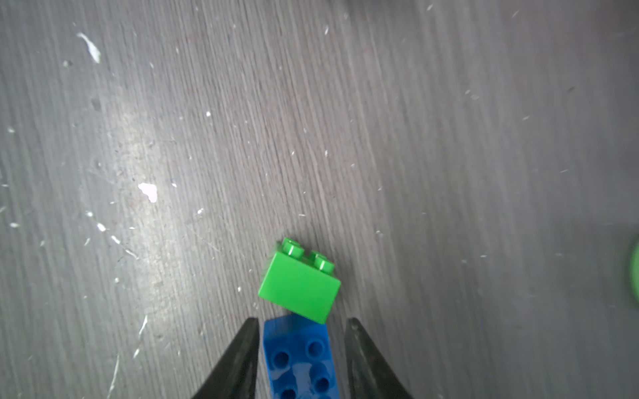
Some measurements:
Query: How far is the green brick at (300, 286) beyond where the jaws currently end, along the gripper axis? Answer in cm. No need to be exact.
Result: 1 cm.
